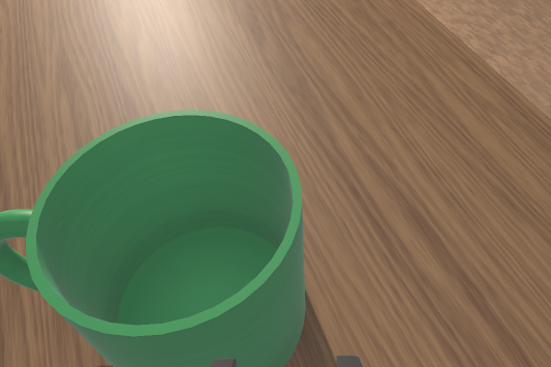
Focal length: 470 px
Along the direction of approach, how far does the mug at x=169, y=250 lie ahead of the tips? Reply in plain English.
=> Close to 127 millimeters.
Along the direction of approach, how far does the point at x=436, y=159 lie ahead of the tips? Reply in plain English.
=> Close to 182 millimeters.
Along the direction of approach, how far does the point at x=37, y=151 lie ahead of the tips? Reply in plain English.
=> Close to 183 millimeters.
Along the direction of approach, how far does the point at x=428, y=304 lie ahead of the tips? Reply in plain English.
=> Close to 111 millimeters.
